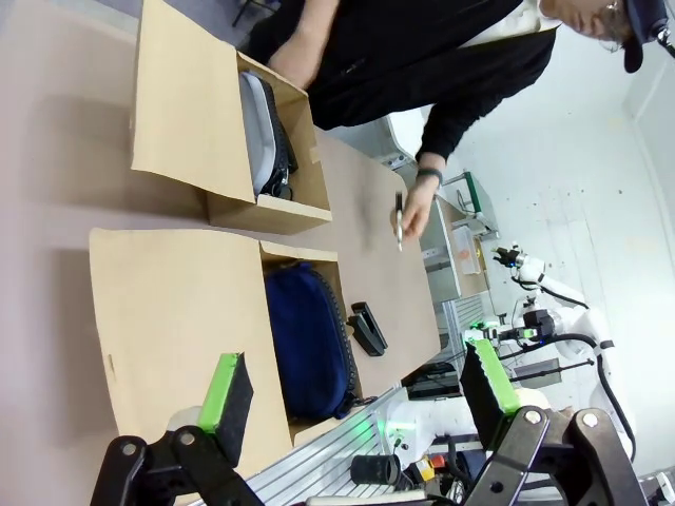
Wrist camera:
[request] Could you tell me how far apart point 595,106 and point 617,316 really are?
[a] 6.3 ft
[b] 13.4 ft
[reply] a
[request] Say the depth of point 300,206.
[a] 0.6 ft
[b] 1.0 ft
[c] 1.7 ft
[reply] c
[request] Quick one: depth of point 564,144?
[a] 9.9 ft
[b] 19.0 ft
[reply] a
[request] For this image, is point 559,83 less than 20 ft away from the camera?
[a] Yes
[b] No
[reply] a
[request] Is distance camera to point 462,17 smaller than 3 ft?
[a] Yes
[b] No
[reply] a
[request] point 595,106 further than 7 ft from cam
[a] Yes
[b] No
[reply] a
